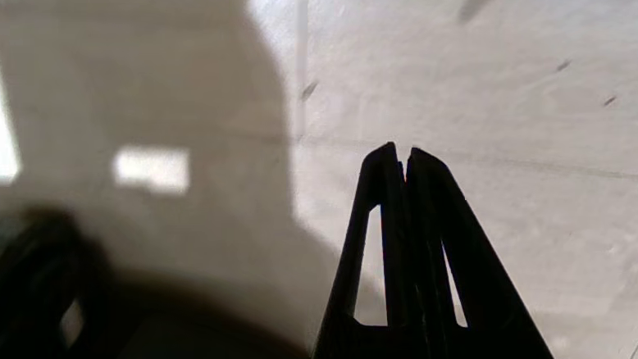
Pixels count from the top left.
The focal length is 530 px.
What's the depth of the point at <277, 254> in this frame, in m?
0.414 meters
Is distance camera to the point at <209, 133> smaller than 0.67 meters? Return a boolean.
True
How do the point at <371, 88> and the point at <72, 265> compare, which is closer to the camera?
The point at <371, 88>
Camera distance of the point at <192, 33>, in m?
0.314 meters
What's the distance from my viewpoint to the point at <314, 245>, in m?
0.405 meters
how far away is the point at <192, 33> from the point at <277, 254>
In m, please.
0.179 meters
